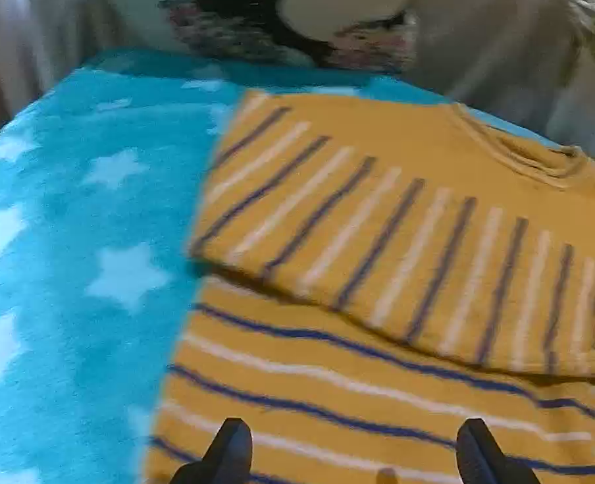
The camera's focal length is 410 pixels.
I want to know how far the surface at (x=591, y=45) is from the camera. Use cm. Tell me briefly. 28.5 centimeters.
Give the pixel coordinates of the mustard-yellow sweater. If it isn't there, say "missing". (x=391, y=391)
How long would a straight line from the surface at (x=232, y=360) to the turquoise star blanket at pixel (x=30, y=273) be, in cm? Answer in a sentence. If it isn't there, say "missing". It's about 17.4 centimeters.
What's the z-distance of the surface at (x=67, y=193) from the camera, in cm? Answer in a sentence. I'd estimate 29.5 centimeters.
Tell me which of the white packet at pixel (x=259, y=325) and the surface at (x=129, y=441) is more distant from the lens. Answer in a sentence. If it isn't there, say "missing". missing
